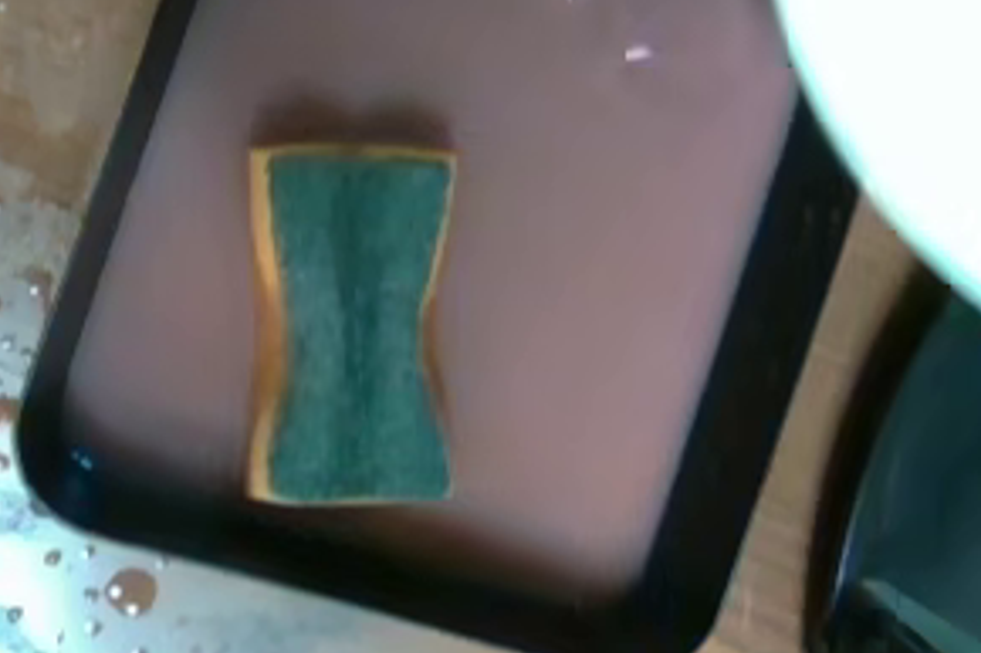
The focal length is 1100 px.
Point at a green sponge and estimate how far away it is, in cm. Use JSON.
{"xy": [353, 323], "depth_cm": 28.0}
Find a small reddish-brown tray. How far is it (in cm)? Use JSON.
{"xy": [424, 8], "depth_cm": 30.4}
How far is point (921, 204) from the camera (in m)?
0.209
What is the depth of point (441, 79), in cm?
30.6
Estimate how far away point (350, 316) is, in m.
0.280
